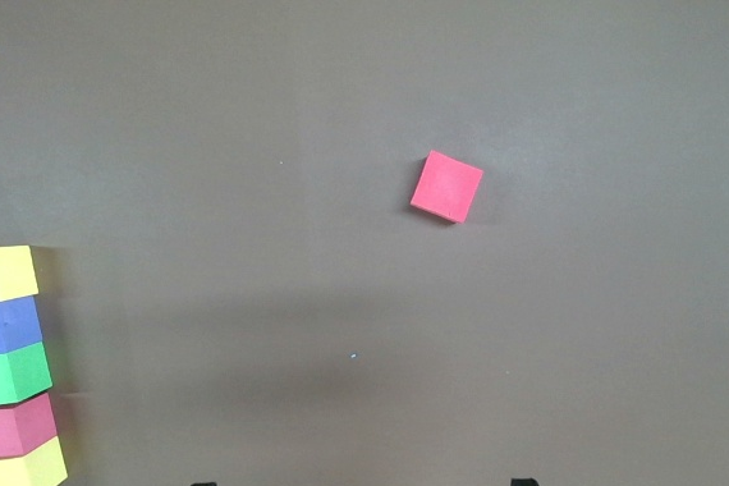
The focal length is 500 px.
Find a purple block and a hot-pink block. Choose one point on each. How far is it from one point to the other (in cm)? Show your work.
Purple block: at (13, 322), depth ≈ 57.3 cm
Hot-pink block: at (21, 427), depth ≈ 58.2 cm
Difference across the image ≈ 12.5 cm
Depth difference = 58.2 - 57.3 = 0.9 cm
Straight-line distance = √(difference across the image² + depth difference²) = √(12.5² + 0.9²) = 12.5 cm
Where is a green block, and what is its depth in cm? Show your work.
Position in the image: (18, 374)
Opposite edges: (9, 352), (21, 401)
Apparent size = √((21 - 9)² + (401 - 352)²) = 50 px
Real size ≈ 5.9 cm
Distance = focal length · real size / apparent size = 500 · 5.9 / 50 = 59.0 cm
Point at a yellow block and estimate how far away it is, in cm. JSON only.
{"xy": [21, 480], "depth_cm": 58.5}
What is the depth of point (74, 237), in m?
0.595
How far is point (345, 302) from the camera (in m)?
0.609
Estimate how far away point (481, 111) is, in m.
0.568
